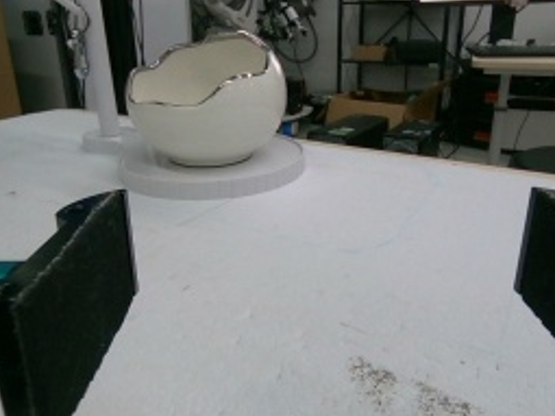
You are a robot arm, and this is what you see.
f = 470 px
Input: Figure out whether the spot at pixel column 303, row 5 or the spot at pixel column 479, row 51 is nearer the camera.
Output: spot at pixel column 479, row 51
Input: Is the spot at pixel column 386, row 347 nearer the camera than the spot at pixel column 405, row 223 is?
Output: Yes
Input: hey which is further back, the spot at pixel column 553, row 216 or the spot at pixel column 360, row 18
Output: spot at pixel column 360, row 18
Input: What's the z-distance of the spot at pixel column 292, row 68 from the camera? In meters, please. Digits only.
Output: 3.6
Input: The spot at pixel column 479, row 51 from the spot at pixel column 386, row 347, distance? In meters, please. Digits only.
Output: 1.4
